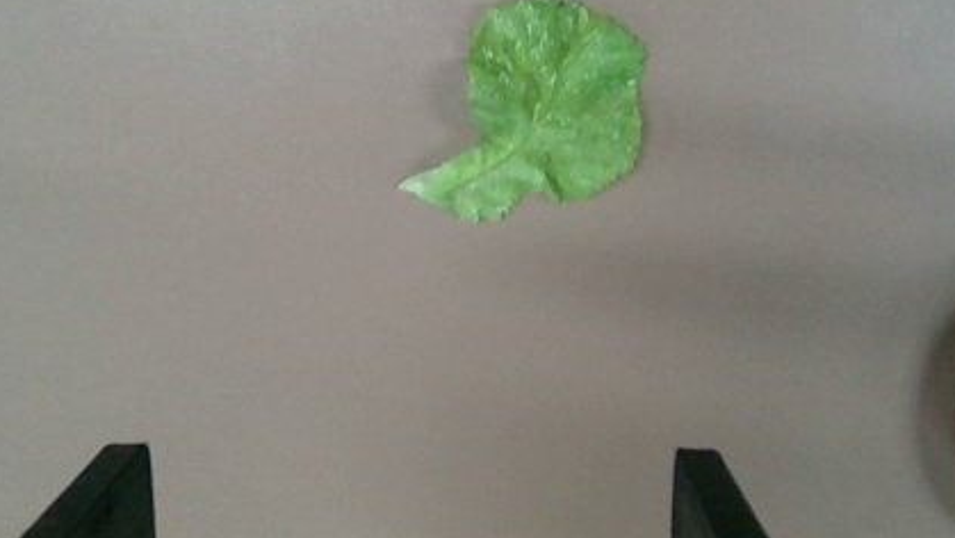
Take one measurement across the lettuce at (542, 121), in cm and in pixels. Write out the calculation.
Actual size ≈ 14.4 cm
Opposite edges: (496, 220), (594, 12)
Apparent size = √((594 − 496)² + (220 − 12)²) = 230 px
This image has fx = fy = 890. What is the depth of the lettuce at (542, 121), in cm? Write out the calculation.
Depth = focal length × actual size / apparent size = 890 × 14.4 / 230 = 55.7 cm
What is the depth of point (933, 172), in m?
0.550
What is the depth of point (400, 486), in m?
0.602
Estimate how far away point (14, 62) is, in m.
0.570
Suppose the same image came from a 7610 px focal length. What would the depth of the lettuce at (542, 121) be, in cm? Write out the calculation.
Depth = focal length × actual size / apparent size = 7610 × 14.4 / 230 = 476.5 cm
